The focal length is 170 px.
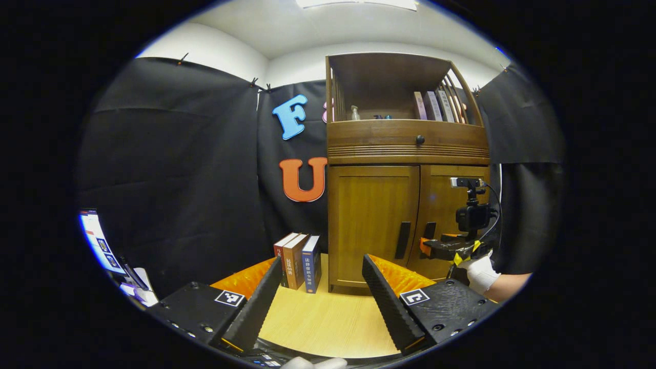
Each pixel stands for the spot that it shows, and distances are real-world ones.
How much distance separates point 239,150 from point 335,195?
72.6 cm

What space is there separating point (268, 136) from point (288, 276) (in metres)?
0.954

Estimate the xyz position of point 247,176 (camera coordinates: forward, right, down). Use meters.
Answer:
(0.925, -0.485, -0.075)

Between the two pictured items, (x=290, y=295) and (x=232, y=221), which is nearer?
(x=290, y=295)

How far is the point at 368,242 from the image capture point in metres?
0.478

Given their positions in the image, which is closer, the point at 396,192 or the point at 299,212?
the point at 396,192

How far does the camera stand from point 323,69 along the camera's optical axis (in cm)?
97.2

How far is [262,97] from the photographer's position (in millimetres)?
1004

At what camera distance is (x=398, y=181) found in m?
0.438

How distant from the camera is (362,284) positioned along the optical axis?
0.495m

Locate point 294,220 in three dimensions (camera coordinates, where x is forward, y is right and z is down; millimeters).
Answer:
(1039, -204, 252)

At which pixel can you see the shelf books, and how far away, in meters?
[433, 106], 0.524 meters

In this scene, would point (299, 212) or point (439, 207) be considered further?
point (299, 212)

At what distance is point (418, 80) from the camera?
0.542 meters

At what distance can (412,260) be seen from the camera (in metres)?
0.440

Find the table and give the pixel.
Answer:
(328, 323)

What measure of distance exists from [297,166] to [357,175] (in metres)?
0.612

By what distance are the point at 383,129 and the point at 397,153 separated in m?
0.092

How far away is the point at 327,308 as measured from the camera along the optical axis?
44.6cm
